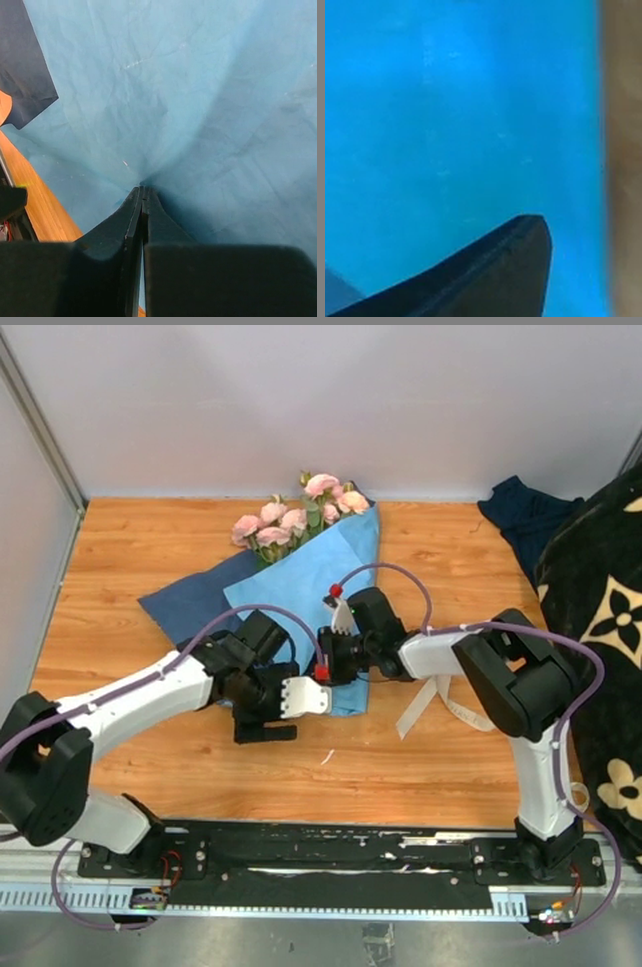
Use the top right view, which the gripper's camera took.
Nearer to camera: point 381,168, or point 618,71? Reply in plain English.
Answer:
Comparing point 381,168 with point 618,71, the nearer to the camera is point 618,71.
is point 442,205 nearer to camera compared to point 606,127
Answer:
No
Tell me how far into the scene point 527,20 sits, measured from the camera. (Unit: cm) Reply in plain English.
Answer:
The camera sees point 527,20 at a depth of 17.9 centimetres.
